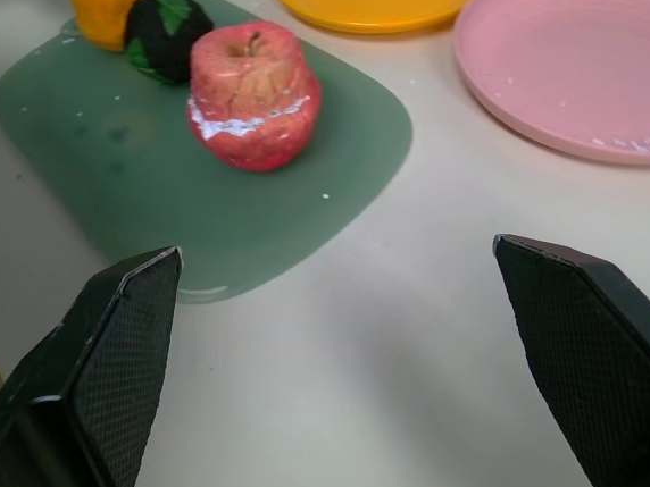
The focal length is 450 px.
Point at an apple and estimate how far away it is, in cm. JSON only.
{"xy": [253, 103], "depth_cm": 22.6}
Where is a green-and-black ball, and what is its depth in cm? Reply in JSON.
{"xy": [166, 22], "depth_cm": 28.3}
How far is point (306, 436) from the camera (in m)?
0.189
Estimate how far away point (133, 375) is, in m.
0.070
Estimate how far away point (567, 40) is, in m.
0.310
